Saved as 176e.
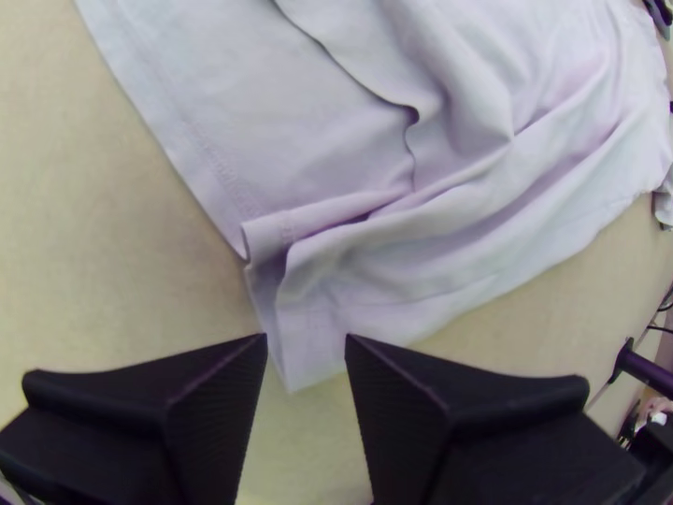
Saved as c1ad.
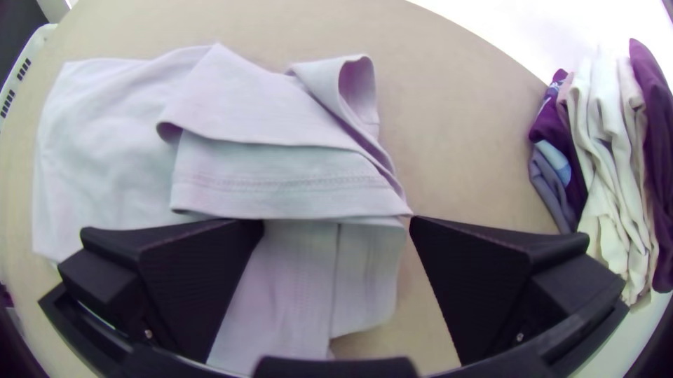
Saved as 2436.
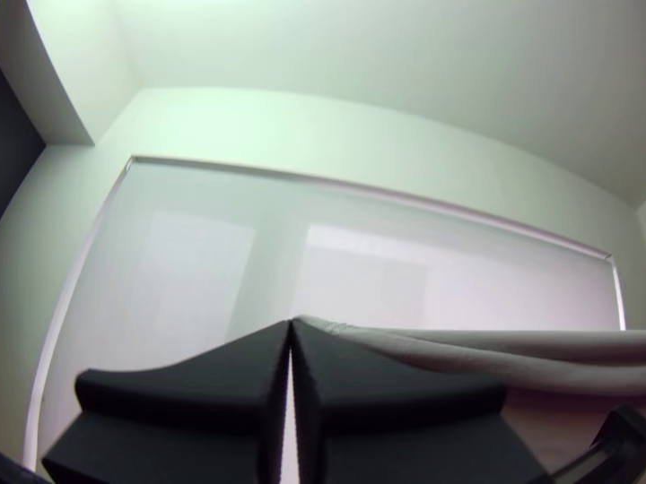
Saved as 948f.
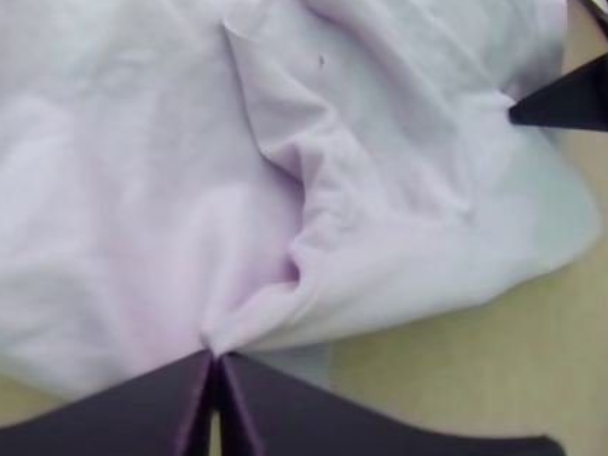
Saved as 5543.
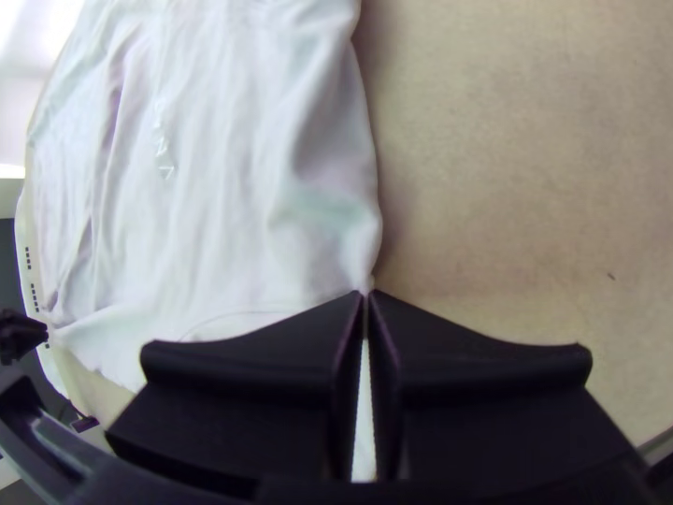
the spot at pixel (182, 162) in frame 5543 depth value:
16.0 centimetres
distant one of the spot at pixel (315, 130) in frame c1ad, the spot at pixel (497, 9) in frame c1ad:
The spot at pixel (497, 9) in frame c1ad
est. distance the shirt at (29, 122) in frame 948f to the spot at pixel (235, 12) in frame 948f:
11.2 centimetres
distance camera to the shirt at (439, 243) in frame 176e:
13.9 centimetres
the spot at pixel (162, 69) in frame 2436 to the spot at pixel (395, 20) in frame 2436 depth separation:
23.6 centimetres
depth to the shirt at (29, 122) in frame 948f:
14.8 centimetres
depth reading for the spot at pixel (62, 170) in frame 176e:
9.9 centimetres
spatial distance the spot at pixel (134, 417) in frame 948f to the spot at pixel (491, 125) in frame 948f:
29.4 centimetres
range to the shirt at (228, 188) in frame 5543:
14.7 centimetres
